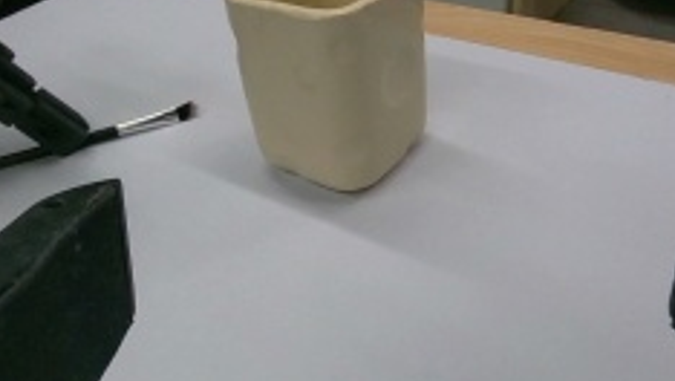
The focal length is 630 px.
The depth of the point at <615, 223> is 30.2 cm.
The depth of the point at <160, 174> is 37.8 cm.
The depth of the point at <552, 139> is 35.9 cm.
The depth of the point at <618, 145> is 34.8 cm.
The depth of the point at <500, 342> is 25.9 cm.
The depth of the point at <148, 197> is 36.1 cm.
